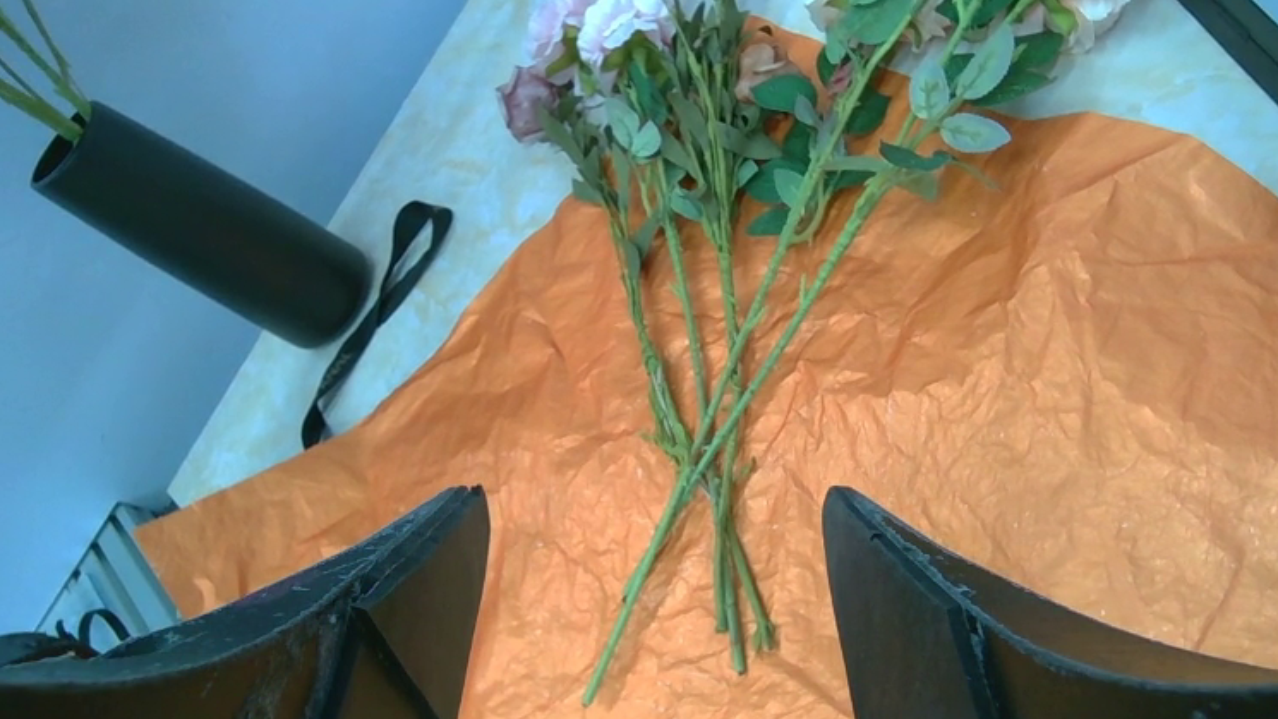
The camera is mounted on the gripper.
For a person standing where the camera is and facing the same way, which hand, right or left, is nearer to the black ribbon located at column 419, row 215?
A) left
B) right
A)
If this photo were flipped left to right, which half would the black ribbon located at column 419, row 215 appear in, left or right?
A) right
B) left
A)
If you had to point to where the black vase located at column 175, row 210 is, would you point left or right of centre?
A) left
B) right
A)
